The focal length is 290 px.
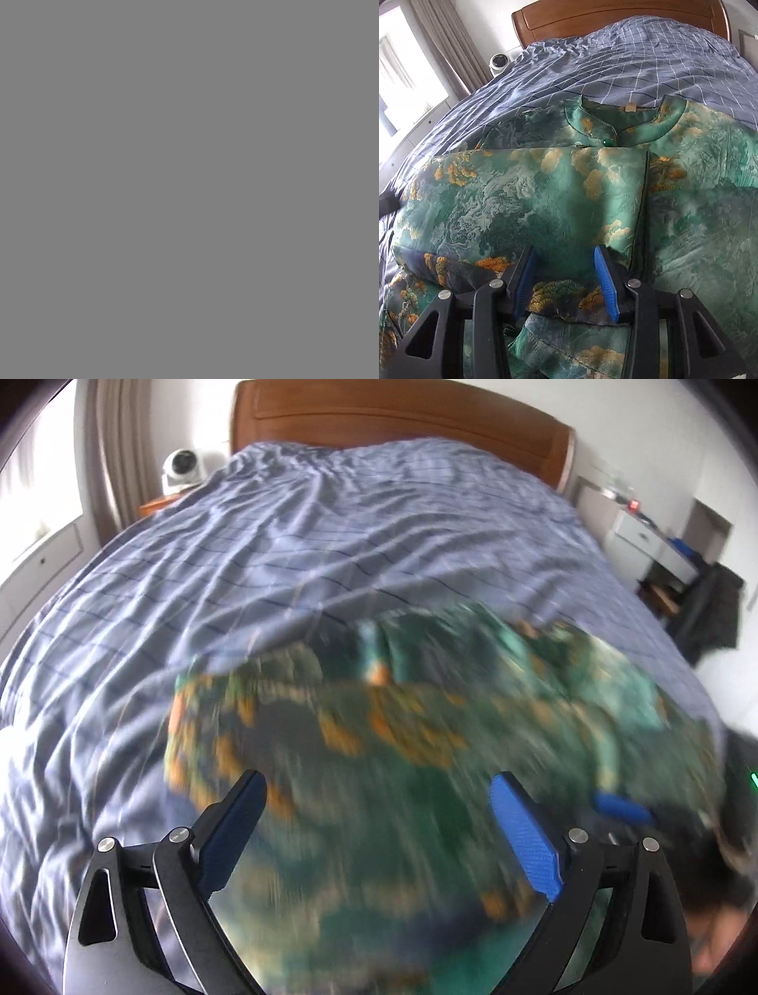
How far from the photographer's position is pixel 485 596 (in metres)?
0.371

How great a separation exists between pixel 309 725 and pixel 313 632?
0.097 meters

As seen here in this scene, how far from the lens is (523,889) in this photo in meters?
0.119

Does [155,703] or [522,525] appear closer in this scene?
[155,703]

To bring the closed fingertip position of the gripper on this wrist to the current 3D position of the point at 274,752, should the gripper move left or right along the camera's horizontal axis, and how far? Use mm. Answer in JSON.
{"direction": "left", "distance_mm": 57}

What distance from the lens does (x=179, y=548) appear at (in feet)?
1.294

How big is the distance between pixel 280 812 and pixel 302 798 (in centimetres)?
1.4

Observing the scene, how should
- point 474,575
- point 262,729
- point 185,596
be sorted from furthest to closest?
1. point 474,575
2. point 185,596
3. point 262,729

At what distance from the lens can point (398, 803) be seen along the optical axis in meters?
0.148

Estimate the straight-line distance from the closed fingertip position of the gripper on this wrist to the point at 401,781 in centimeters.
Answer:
3.3

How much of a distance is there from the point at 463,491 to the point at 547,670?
94.9 centimetres

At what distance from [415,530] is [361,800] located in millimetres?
521

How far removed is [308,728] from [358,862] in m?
0.082

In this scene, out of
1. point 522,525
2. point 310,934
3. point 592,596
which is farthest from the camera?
point 522,525

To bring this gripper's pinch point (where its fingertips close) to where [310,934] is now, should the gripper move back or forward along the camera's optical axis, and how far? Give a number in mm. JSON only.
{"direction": "back", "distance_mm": 32}

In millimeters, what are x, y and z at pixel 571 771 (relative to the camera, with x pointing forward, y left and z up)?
(173, -141, -57)

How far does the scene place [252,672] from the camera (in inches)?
7.73

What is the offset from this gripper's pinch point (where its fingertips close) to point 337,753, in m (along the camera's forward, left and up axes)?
(0.031, 0.022, 0.000)

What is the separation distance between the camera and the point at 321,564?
36.5 centimetres

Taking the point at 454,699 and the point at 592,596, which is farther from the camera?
the point at 592,596

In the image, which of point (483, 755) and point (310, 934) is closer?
point (310, 934)

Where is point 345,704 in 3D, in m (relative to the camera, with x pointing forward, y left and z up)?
(0.187, 0.020, -0.007)

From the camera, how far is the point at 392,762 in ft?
0.535

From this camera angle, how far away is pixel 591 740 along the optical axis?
7.45 inches

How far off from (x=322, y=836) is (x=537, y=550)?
0.745 metres

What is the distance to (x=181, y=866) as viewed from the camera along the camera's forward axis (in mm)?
52

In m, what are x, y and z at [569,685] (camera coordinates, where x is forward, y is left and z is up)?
(0.260, -0.203, 0.007)
